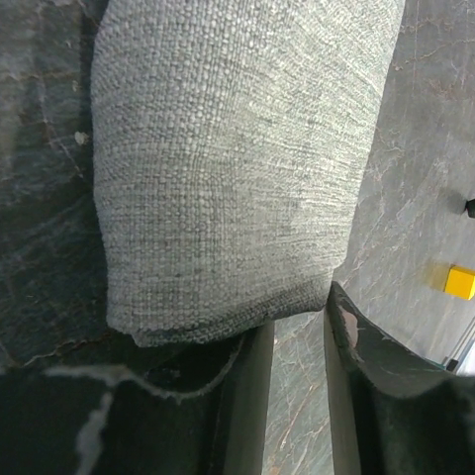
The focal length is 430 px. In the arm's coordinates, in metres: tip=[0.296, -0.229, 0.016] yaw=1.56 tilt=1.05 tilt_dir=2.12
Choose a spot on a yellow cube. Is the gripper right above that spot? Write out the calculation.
Yellow cube: at (462, 277)
Spot straight below the gripper: (271, 283)
Error right in the image ≈ 0.290 m
Error up in the image ≈ -0.127 m
Image right, in the arm's axes = (cos(yaw), sin(yaw)) = (cos(1.56), sin(1.56)) = (0.011, 1.000)
Image up, in the arm's axes = (-sin(yaw), cos(yaw)) = (-1.000, 0.011)
Move = error right · image right + error up · image up = 0.290 · (0.011, 1.000) + (-0.127) · (-1.000, 0.011) = (0.130, 0.289) m
New position = tip + move = (0.296, -0.229) + (0.130, 0.289) = (0.426, 0.060) m
Length of the move = √(0.130² + 0.289²) = 0.317 m
Lined up (within 0.02 m)? 0.317 ≥ 0.02, so no
